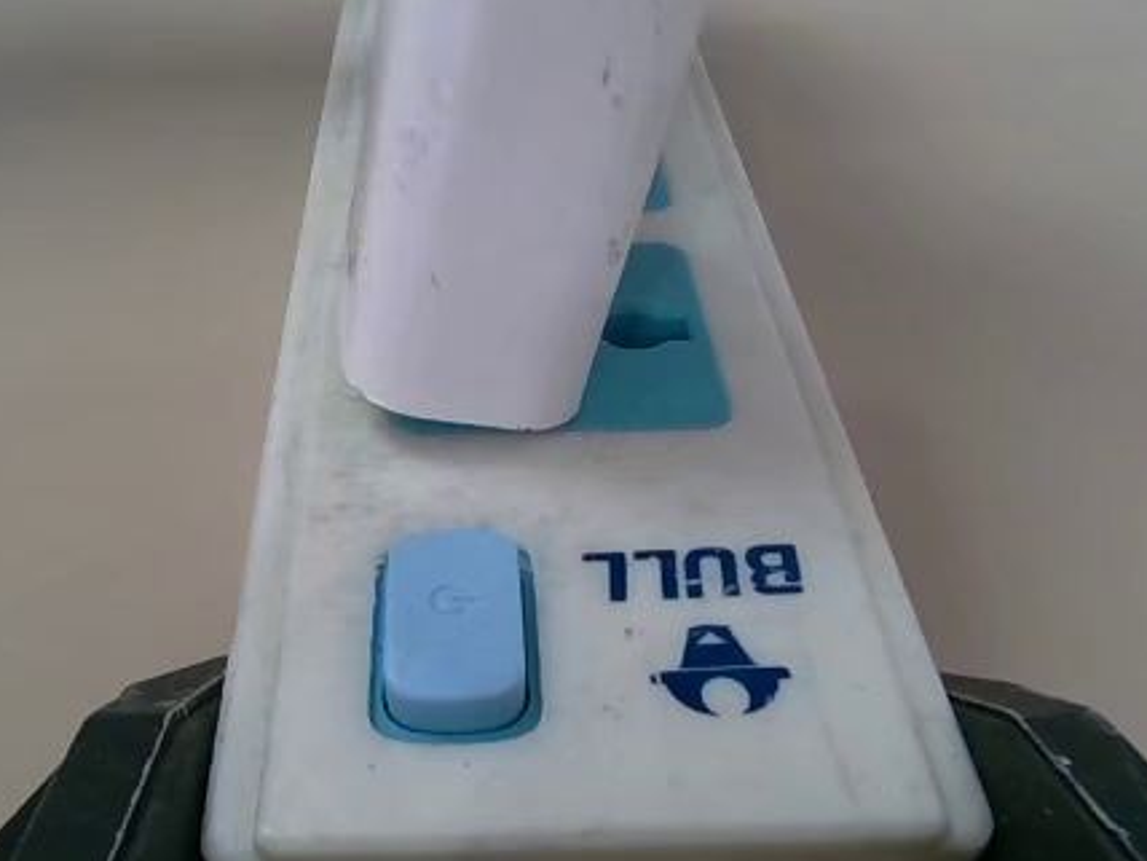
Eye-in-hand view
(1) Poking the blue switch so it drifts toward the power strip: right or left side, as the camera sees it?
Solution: left
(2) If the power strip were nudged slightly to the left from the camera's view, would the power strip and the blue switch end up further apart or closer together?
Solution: closer together
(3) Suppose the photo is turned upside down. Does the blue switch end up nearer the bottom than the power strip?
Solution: yes
